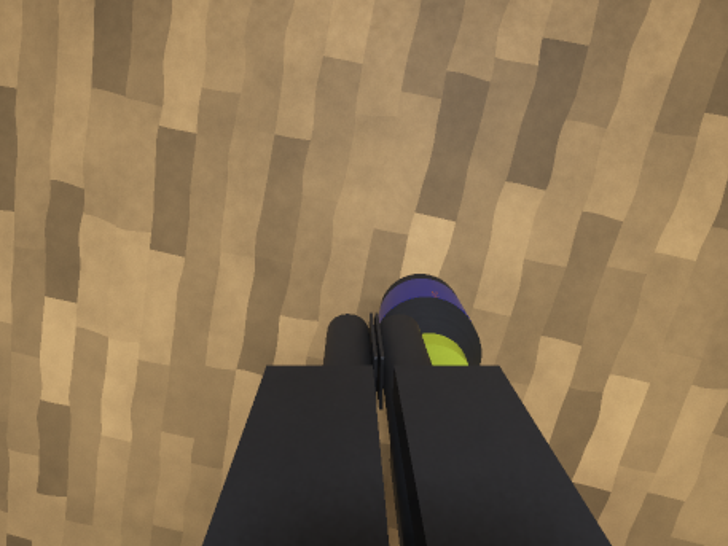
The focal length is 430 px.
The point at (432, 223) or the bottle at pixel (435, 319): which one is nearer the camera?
bottle at pixel (435, 319)
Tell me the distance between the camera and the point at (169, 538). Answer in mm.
295
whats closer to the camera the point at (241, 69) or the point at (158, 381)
point at (241, 69)
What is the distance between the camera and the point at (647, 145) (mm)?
226
